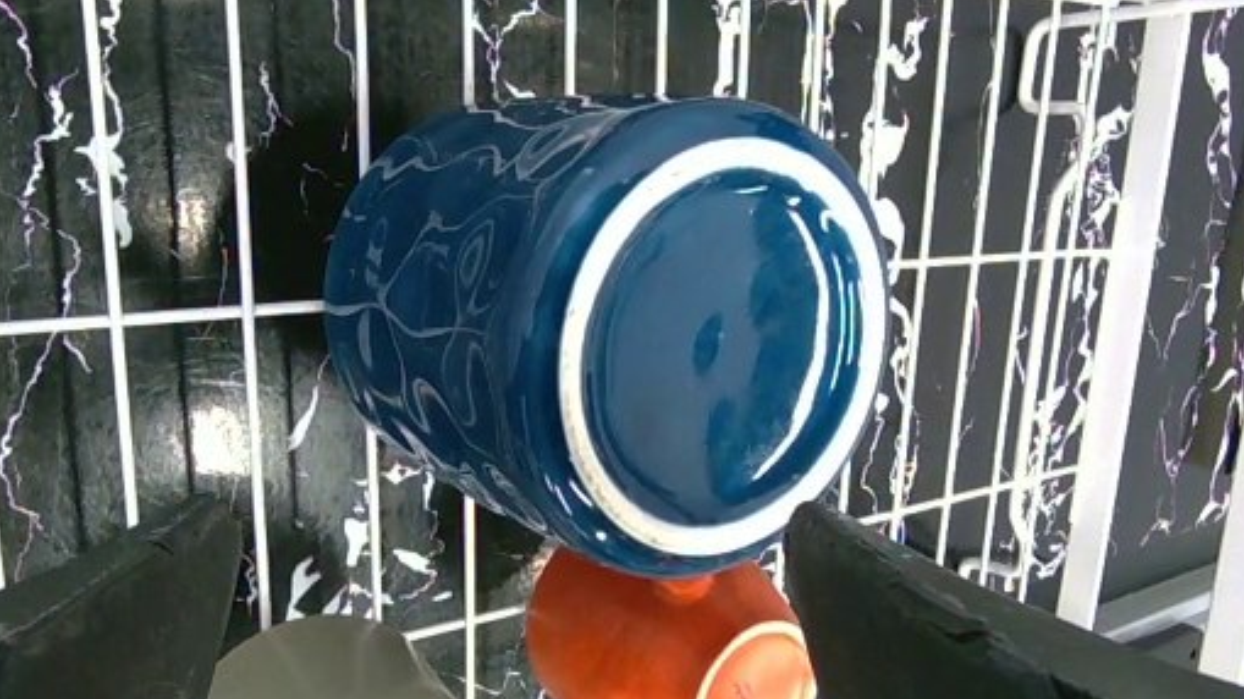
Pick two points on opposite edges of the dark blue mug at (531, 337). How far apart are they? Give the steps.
Actual span ≈ 11.6 cm
Edges: (328, 337), (883, 337)
Span in the image = 883 - 328 = 555 px
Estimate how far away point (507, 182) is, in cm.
15.7
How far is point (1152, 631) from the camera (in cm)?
50.5
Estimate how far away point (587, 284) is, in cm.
14.1
